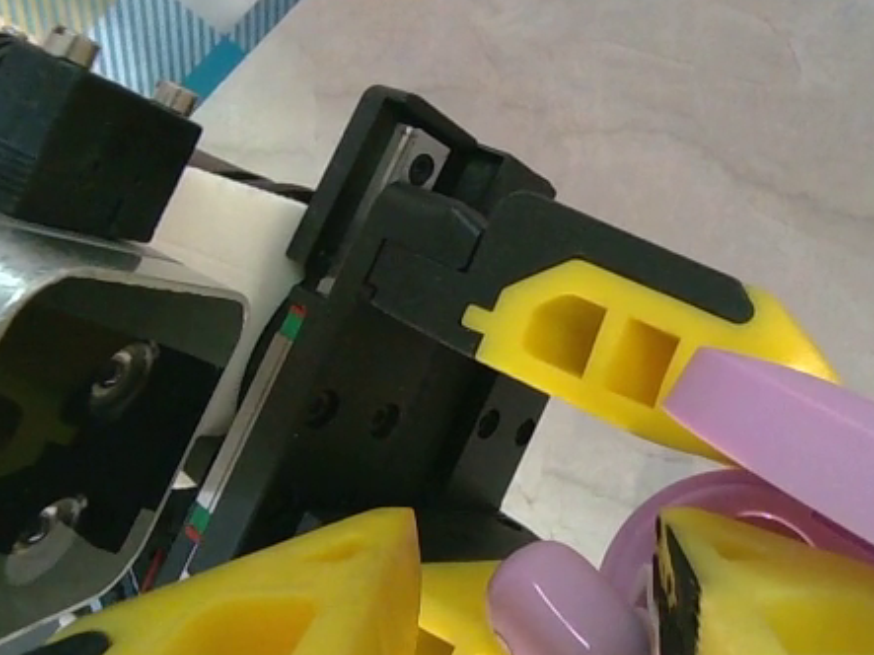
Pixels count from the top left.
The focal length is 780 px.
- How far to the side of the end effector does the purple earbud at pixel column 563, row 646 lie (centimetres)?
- 0.3 cm right
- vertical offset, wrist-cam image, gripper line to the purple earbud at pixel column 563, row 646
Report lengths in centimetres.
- 0.3 cm down
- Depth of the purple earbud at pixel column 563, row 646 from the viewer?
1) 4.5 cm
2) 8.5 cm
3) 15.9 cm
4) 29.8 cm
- 2) 8.5 cm
